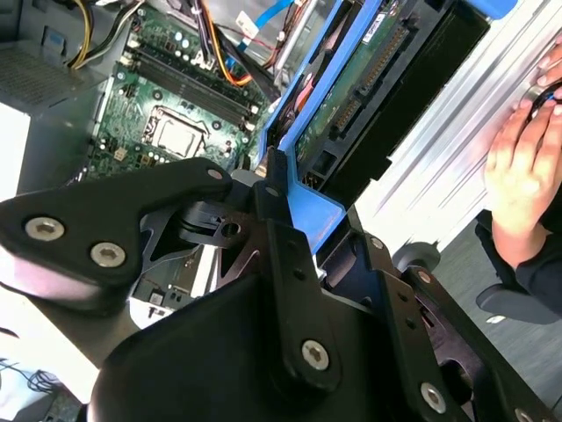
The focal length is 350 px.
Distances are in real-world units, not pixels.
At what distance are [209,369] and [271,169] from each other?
9.0cm

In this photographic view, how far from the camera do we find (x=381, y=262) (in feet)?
0.390

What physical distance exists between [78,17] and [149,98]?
0.105m

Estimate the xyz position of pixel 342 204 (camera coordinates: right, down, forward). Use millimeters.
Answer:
(25, -1, 140)

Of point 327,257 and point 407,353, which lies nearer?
point 407,353

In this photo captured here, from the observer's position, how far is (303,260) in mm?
90

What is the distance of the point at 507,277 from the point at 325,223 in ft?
2.873

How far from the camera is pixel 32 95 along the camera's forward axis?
0.966 feet

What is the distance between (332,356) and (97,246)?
52 mm

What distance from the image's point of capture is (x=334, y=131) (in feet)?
0.436

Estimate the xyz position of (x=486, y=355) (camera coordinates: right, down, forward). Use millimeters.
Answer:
(57, 40, 94)

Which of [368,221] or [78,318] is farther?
[368,221]

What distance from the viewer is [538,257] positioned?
58.7cm

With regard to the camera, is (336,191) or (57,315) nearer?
(57,315)

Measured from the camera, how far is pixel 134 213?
8.1 cm

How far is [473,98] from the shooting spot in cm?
42.5

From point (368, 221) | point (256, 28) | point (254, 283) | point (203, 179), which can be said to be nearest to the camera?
point (254, 283)

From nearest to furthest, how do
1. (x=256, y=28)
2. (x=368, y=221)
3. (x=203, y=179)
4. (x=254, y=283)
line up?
(x=254, y=283) → (x=203, y=179) → (x=256, y=28) → (x=368, y=221)

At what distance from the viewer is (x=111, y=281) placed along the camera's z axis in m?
0.065

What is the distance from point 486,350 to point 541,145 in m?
0.406

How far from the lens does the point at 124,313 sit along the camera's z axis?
0.233 feet

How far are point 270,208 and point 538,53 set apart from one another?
1.499ft

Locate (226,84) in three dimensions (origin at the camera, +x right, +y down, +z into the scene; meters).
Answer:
(-0.059, -0.138, 0.388)
